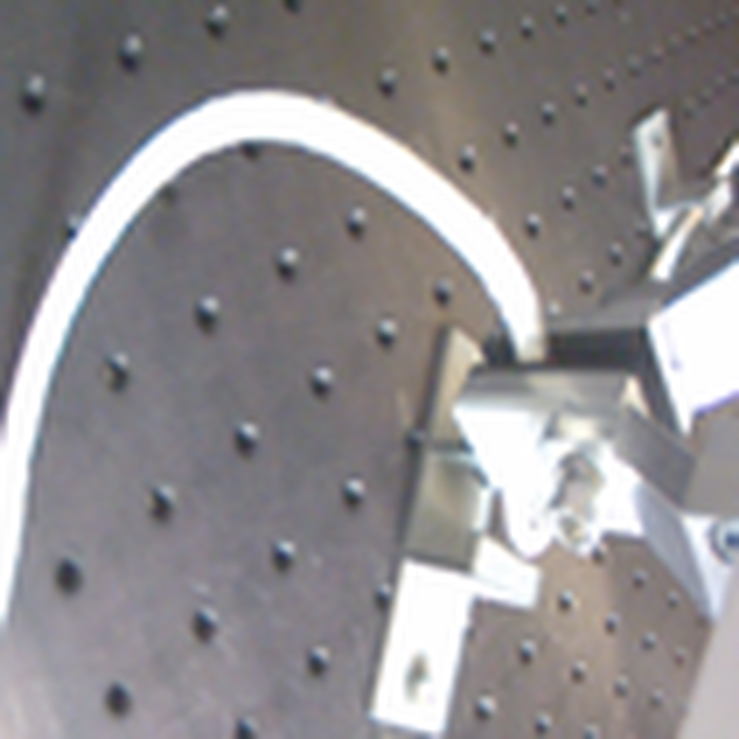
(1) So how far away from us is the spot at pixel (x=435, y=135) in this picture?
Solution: 22.3cm.
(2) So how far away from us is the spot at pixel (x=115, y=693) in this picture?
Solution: 15.7cm.
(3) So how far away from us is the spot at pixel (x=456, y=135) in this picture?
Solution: 22.9cm.
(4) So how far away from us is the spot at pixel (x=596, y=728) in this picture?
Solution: 27.4cm.
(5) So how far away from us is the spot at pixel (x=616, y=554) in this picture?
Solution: 28.4cm.
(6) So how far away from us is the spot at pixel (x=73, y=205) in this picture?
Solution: 15.1cm.
